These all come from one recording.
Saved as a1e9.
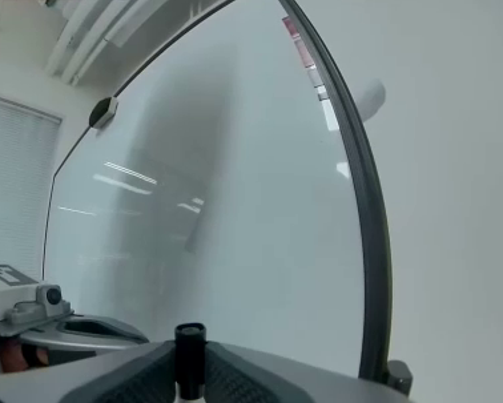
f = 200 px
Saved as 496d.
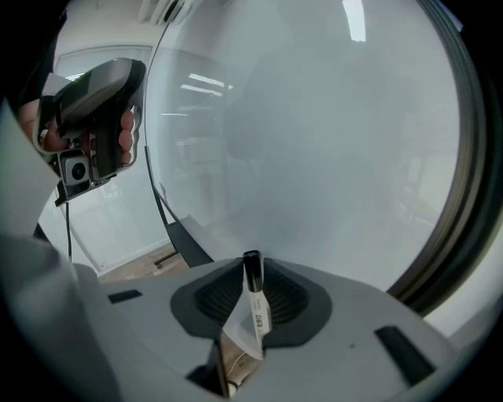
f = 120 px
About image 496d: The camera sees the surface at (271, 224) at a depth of 11 centimetres.
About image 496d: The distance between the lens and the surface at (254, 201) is 11 centimetres.
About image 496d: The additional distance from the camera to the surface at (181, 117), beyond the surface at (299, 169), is 9 centimetres.
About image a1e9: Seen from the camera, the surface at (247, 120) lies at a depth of 24 centimetres.
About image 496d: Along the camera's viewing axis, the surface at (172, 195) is 33 centimetres out.
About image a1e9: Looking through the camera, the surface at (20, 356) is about 6 centimetres away.
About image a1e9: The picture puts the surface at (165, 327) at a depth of 21 centimetres.
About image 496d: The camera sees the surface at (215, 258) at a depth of 23 centimetres.
